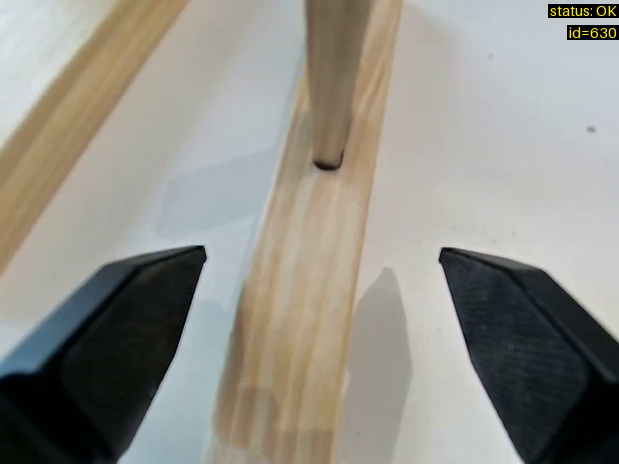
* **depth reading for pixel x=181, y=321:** 8.3 centimeters
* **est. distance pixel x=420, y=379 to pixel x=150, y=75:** 17.8 centimeters
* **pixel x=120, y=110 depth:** 13.5 centimeters
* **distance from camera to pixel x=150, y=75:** 14.1 centimeters
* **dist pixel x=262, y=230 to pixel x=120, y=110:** 9.8 centimeters
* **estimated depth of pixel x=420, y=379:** 10.8 centimeters
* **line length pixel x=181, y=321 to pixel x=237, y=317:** 2.1 centimeters
